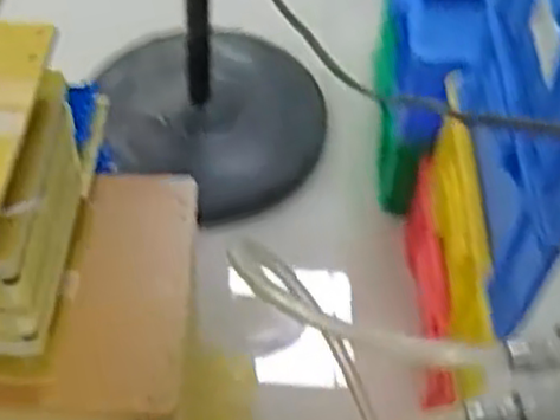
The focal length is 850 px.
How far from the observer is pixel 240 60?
1382 mm

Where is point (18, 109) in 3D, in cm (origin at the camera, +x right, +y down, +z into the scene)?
(-14.8, -5.7, 46.7)

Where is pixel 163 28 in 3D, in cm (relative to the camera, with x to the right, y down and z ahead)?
(-20.1, -31.4, 145.6)

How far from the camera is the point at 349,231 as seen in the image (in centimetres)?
127.3

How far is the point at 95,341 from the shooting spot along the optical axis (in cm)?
58.6

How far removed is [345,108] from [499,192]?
574mm

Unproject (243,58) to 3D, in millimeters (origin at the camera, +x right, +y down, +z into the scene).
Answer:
(-60, -246, 1381)

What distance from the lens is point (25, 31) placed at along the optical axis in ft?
1.66

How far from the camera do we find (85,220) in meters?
0.63

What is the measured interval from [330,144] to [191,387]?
572 millimetres

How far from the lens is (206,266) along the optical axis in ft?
3.98

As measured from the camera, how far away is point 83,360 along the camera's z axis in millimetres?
581

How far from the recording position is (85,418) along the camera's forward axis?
568 mm

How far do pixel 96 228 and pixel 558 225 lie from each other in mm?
336

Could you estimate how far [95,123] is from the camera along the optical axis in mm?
650

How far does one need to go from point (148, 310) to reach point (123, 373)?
49 millimetres

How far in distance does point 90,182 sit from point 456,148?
474mm
